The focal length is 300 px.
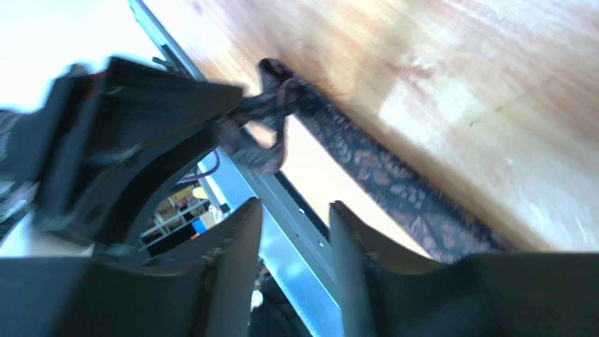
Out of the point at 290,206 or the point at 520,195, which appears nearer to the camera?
the point at 520,195

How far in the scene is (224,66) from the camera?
32.6cm

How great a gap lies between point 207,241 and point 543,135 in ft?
0.363

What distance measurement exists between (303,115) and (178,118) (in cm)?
8.4

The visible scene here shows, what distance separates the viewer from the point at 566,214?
10.2 centimetres

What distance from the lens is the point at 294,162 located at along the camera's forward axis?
0.292 meters

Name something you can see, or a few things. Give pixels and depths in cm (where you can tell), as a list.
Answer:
- silver rail [295, 263]
- dark patterned tie [394, 186]
- wooden table [456, 77]: 11.1 cm

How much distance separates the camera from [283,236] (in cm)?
46.2

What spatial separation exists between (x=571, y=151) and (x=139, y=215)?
211 mm

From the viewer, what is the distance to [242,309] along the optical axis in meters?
0.095

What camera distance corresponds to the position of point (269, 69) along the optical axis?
219 mm

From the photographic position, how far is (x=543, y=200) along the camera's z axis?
0.106 m

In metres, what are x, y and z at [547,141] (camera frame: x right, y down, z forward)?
(0.081, -0.008, 0.096)

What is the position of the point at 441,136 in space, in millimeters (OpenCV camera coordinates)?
(63, -14, 131)

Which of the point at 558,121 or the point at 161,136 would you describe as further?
the point at 161,136

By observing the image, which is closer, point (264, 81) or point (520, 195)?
point (520, 195)

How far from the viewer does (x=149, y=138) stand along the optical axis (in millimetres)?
169

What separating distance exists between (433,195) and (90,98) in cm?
19.1
